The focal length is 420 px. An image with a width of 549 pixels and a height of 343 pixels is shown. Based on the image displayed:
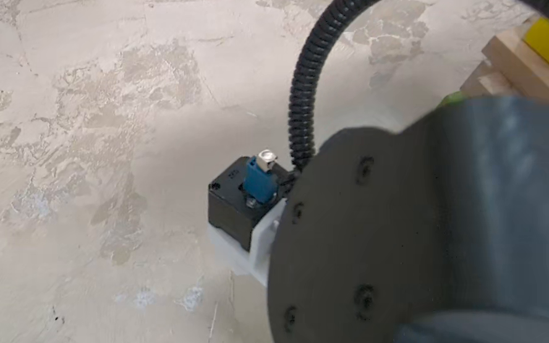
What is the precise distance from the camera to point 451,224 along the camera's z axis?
79mm

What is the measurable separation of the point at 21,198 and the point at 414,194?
327 millimetres

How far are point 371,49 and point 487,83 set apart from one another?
0.141 meters

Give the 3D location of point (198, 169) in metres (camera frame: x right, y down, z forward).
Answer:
(-0.066, -0.002, 0.354)

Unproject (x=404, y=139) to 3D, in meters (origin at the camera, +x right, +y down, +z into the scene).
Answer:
(0.023, -0.006, 0.095)

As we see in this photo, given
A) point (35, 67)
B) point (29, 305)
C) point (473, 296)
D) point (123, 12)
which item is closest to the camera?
point (473, 296)

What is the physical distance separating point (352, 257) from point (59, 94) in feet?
1.171

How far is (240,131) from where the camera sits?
1.235 feet

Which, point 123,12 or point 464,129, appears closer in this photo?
point 464,129

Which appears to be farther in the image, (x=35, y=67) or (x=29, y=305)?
(x=35, y=67)

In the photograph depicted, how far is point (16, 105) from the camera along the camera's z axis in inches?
13.86

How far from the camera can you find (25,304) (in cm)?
27.9

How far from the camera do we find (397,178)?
3.70 inches

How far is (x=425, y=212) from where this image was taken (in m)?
0.085

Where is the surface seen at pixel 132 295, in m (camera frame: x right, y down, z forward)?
(-0.105, 0.087, 0.298)

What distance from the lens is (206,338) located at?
0.972 feet

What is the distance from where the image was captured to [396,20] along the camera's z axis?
0.459 m

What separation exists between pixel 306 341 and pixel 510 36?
0.891 ft

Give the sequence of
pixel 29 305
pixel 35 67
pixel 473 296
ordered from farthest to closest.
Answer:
1. pixel 35 67
2. pixel 29 305
3. pixel 473 296

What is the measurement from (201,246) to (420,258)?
258 mm

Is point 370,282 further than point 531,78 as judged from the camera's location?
No

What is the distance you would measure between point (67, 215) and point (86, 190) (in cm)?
2.6

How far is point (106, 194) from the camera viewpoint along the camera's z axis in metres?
0.329
